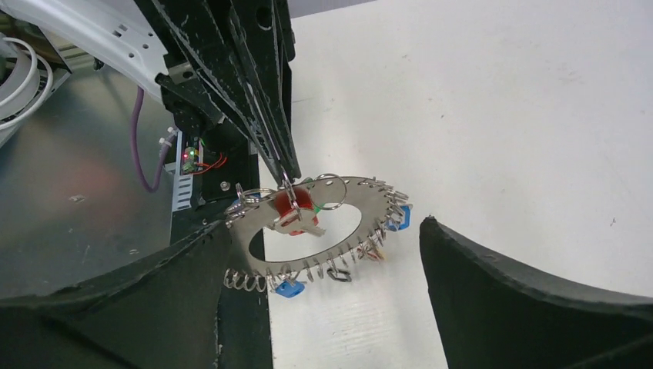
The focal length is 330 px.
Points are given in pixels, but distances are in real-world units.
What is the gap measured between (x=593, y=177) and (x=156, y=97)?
1.759ft

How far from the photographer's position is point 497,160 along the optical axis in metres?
0.431

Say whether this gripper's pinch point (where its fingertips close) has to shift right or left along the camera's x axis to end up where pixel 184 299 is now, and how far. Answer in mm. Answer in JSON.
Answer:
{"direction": "left", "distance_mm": 42}

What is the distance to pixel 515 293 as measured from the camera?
0.241 ft

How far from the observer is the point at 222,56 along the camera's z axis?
5.91 inches

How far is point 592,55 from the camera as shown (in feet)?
1.612

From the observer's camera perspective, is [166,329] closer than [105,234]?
Yes

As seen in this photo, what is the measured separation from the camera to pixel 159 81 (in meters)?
0.368

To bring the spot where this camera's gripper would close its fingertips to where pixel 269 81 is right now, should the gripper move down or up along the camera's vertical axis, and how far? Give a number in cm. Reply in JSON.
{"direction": "up", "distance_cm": 6.8}

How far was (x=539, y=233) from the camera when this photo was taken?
381 mm

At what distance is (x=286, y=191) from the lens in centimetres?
18.3

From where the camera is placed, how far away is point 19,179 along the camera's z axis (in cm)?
52.2

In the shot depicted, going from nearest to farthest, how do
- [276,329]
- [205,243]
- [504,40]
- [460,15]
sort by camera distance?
[205,243], [276,329], [504,40], [460,15]

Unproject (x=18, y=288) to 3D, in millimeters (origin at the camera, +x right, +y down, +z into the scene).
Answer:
(-406, 133, 434)

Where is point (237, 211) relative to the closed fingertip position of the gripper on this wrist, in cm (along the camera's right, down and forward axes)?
(-5.0, -0.4, 4.1)

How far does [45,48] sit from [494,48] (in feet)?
2.523

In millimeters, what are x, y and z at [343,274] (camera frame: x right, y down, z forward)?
(19, 101, 388)

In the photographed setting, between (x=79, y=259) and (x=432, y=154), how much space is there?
19.46 inches

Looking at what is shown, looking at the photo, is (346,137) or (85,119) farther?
(85,119)

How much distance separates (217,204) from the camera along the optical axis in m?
0.453

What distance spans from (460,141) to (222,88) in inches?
14.74

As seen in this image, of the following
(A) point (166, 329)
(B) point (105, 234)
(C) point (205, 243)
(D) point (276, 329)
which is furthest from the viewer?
(B) point (105, 234)

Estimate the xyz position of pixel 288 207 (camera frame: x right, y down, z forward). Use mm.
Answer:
(-23, 12, 193)

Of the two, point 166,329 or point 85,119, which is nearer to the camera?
point 166,329

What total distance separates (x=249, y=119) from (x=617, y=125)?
501 millimetres

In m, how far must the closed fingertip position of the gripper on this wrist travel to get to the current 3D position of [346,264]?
0.245

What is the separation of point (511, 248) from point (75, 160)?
2.098 ft
